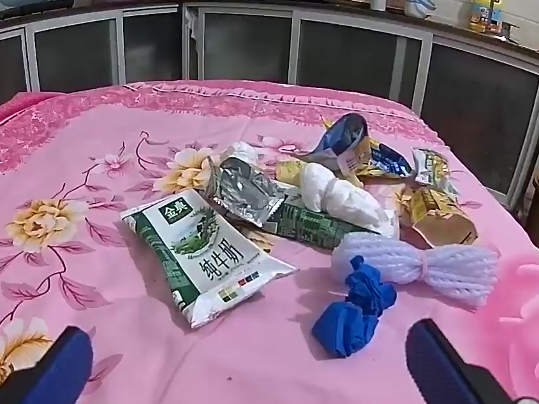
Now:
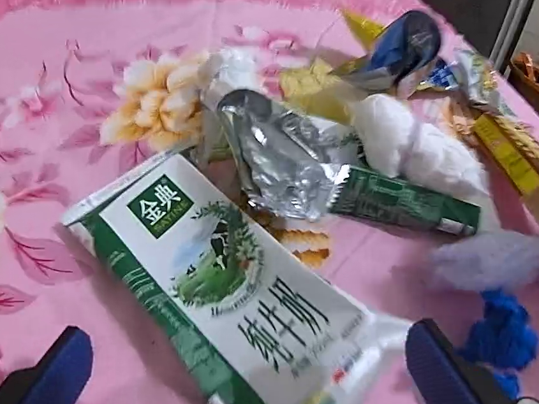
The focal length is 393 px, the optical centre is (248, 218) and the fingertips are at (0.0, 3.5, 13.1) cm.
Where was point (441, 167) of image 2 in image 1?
[345, 202]
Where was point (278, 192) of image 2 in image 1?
[235, 204]
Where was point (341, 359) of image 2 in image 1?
[245, 274]
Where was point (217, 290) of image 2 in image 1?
[193, 247]
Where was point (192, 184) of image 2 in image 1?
[195, 201]
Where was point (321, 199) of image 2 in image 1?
[265, 214]
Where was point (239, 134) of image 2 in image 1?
[223, 178]
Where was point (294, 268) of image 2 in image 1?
[233, 234]
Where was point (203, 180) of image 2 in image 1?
[201, 200]
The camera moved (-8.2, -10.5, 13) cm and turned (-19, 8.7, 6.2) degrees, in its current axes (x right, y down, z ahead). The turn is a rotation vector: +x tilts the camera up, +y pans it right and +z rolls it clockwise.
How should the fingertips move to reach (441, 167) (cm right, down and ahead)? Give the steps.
Same point in image 1: (345, 202)
Lens distortion: too large to triangulate
Estimated depth ~ 20.1 cm
Right of the camera ~ 10.9 cm
Down from the camera ~ -2.9 cm
From the fingertips = (right, down, depth) - fingertips = (10.9, -2.9, 20.1) - (0.0, 3.5, 13.1) = (10.9, -6.4, 7.0) cm
Between the fingers? no
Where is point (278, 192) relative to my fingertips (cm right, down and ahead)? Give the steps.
Same point in image 1: (235, 204)
Lens distortion: small
Corrected for the turn = (235, 204) rotated by (19, -8.7, -6.2) degrees = (162, 70)
Disparity in y = 70 - 192 = -122 px
Pixels from centre = 70 - 218 = -148 px
Depth = (focal length * move down - pixels from centre * move ahead) / disparity = (393 * (-10.5) - (-148) * 13) / (-122) = (-4126.5 - (-1924)) / (-122) = -2202.5 / (-122) = 18.1 cm
Right of the camera = (x - centre x) * depth / focal length = (278 - 248) * 18.1 / 393 = 1.4 cm
Down from the camera = (y - centre y) * depth / focal length = (192 - 218) * 18.1 / 393 = -1.2 cm
From the fingertips = (right, down, depth) - fingertips = (1.4, -1.2, 18.1) - (0.0, 3.5, 13.1) = (1.4, -4.7, 5.0) cm
Between the fingers? no
